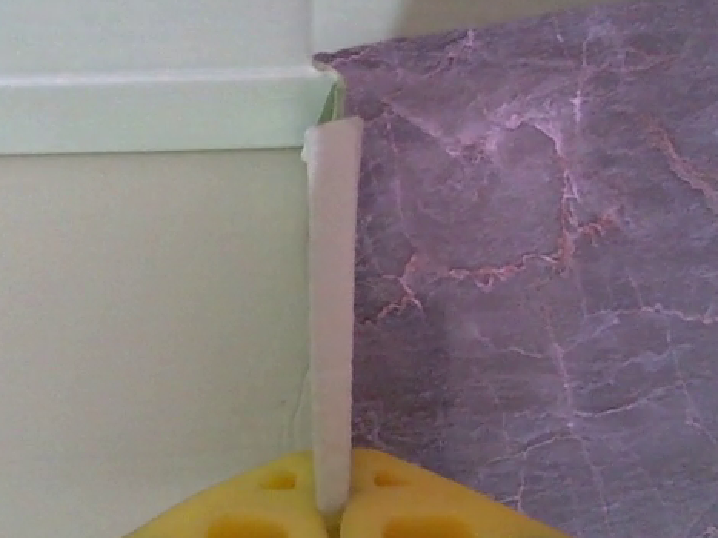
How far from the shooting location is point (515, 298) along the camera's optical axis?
0.115 m

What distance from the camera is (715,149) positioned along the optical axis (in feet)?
0.380

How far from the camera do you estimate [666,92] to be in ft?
0.374

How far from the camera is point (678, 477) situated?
122 millimetres

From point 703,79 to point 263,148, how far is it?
8.4cm

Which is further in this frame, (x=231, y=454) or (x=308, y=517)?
(x=231, y=454)

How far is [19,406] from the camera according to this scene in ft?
0.356

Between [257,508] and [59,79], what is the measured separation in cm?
8.1

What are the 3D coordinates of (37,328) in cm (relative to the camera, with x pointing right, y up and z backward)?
(-5.9, -1.1, -10.7)

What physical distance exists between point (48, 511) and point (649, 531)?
0.117 meters

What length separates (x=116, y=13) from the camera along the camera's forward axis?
0.103 meters

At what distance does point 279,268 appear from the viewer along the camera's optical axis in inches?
4.36

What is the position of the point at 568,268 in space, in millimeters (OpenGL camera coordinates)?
(40, 0, -116)

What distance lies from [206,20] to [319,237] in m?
0.058

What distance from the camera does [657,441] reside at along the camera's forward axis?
0.121 meters

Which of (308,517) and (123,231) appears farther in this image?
(123,231)

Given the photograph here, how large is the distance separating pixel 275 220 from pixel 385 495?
0.054 m

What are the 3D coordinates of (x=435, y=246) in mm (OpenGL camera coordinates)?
(14, 4, -113)

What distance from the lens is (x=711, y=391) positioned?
0.121m

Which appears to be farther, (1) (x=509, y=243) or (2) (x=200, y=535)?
(1) (x=509, y=243)

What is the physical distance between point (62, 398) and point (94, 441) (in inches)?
0.39
